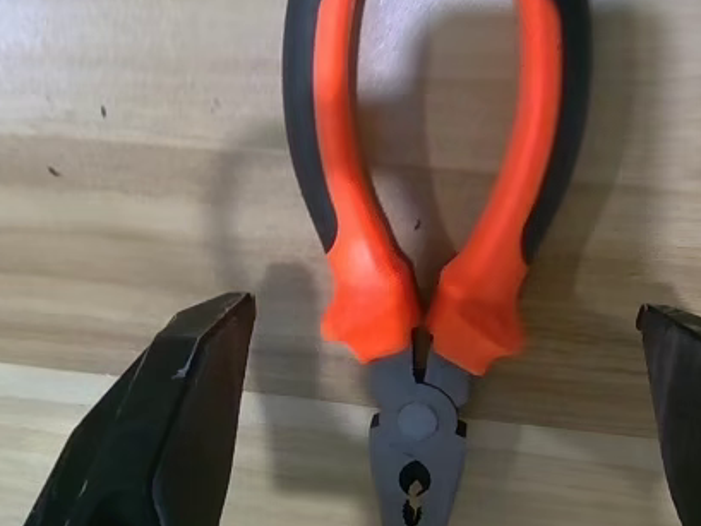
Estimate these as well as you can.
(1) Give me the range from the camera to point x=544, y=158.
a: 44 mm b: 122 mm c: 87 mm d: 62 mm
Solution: b
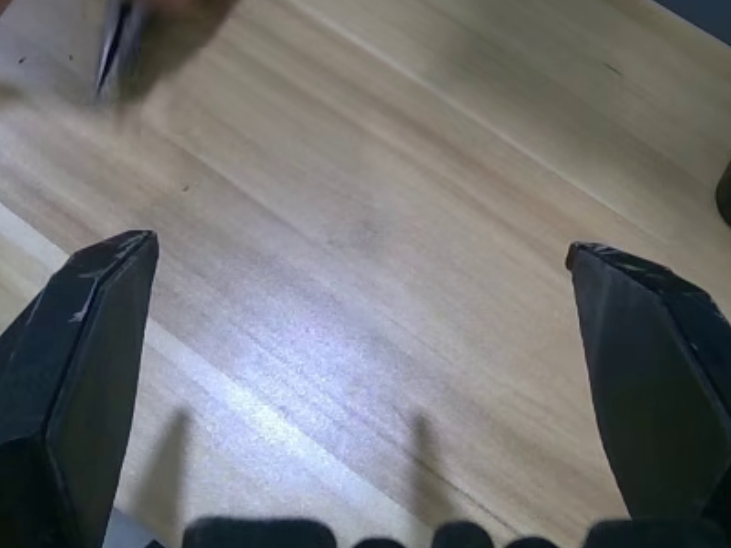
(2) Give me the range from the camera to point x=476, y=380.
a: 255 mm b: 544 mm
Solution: a
